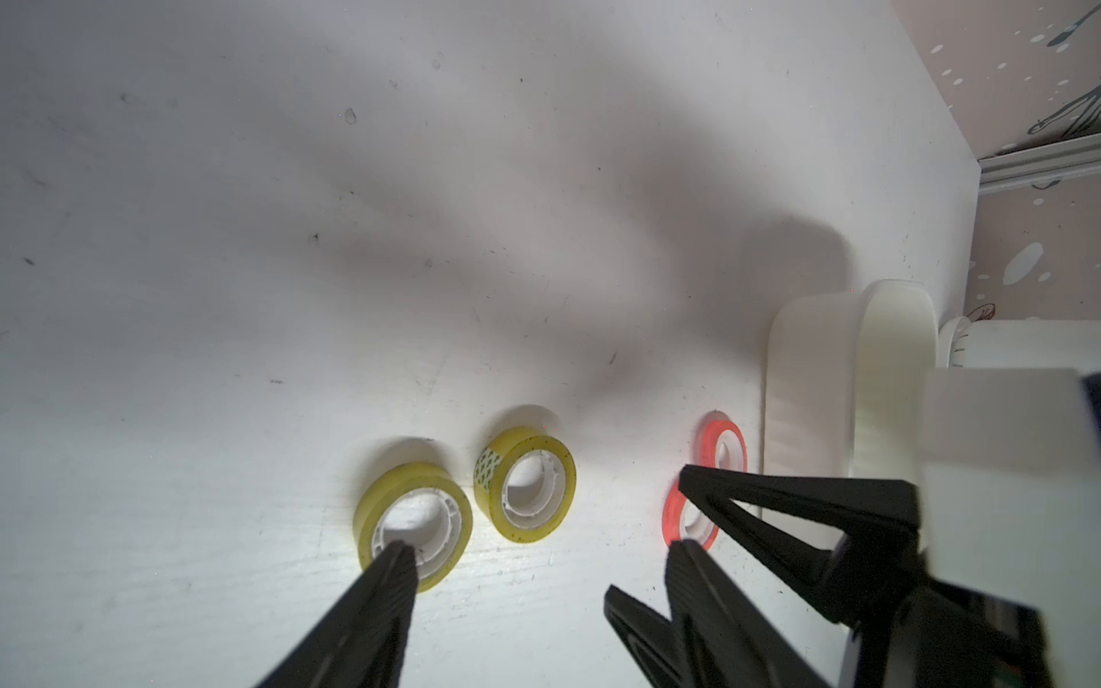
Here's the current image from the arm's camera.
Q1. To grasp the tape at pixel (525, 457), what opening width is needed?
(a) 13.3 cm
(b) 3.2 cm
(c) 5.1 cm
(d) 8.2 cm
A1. c

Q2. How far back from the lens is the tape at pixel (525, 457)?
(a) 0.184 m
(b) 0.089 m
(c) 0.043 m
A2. a

